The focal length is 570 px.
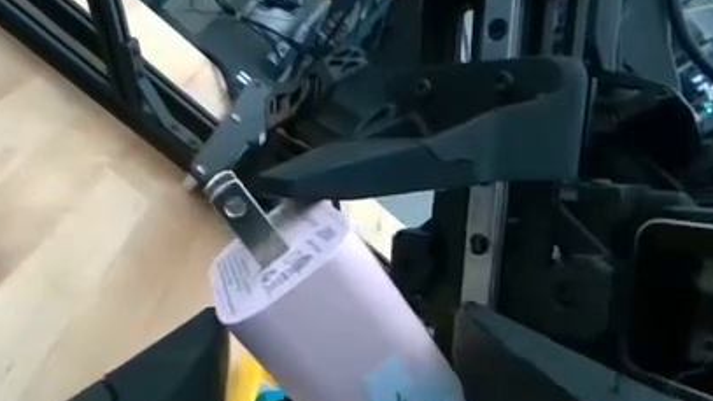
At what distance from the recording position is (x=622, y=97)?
0.572 feet

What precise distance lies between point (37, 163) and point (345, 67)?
0.814 ft

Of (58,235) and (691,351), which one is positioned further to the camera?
(58,235)

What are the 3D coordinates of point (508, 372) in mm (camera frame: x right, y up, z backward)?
(22, -26, -86)

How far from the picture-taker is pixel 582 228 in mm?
166

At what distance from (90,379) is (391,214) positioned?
0.457 m

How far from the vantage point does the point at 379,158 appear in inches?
5.06

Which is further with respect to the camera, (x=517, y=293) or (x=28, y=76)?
(x=28, y=76)

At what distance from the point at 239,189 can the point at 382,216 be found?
602mm

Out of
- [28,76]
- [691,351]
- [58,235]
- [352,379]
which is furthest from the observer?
[28,76]

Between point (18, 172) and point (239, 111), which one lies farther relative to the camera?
point (239, 111)

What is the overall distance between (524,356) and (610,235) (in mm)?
97

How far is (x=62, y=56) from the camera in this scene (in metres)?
0.467

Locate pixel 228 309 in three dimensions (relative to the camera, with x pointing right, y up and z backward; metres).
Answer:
(-0.025, -0.021, -0.109)

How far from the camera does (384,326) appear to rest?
0.359ft

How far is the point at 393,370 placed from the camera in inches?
4.34

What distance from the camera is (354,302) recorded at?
0.107 metres

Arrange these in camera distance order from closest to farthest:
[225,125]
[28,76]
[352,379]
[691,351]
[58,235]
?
[352,379] < [691,351] < [58,235] < [28,76] < [225,125]

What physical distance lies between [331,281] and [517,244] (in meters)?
0.081

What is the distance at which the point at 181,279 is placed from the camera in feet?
1.425

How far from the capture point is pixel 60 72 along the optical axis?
47.2 centimetres

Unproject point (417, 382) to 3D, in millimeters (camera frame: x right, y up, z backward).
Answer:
(12, -36, -112)

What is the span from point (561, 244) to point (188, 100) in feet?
1.482
